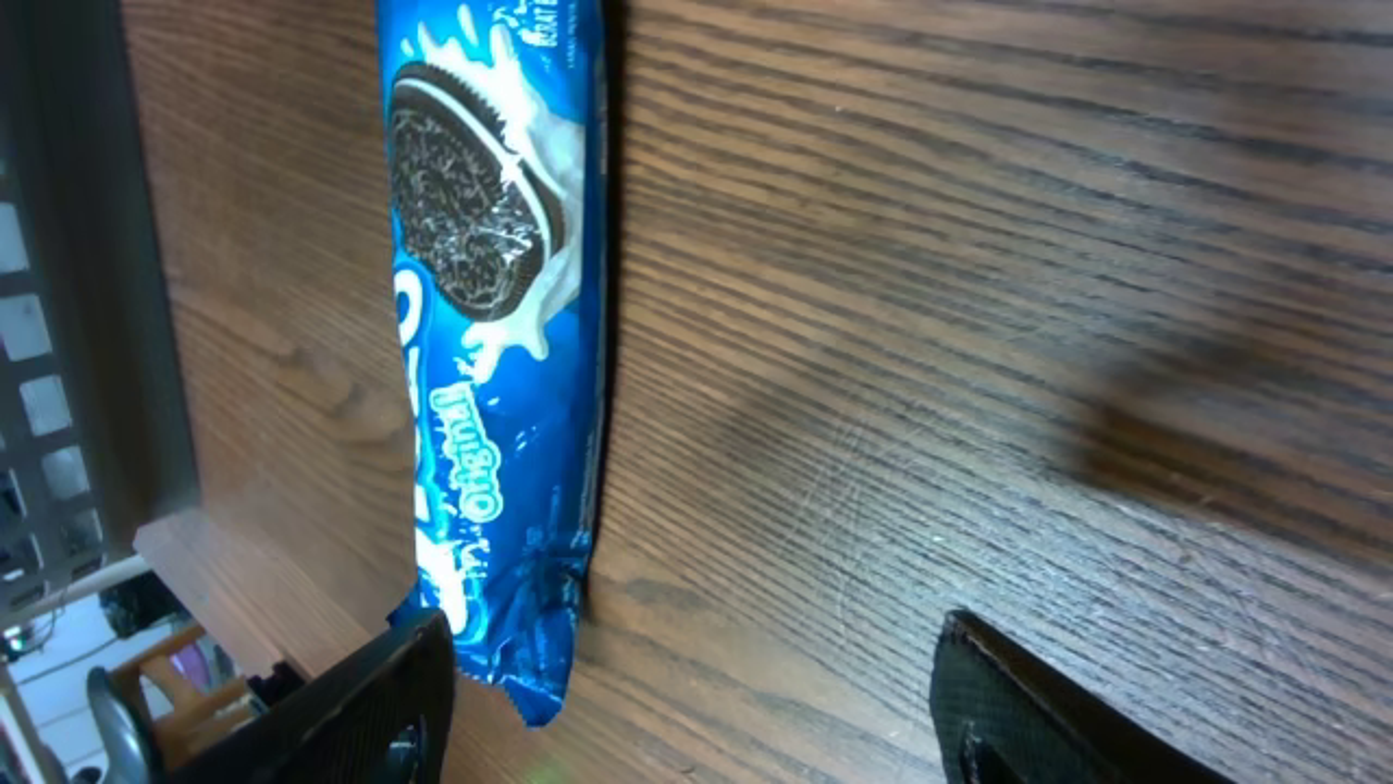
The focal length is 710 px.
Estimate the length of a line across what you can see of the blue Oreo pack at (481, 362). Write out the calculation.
Real size ≈ 4.3 cm
Opposite edges: (405, 362), (603, 362)
Apparent size = 603 - 405 = 198 px
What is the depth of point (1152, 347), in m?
0.099
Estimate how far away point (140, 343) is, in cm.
31.9
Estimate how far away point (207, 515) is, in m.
0.375
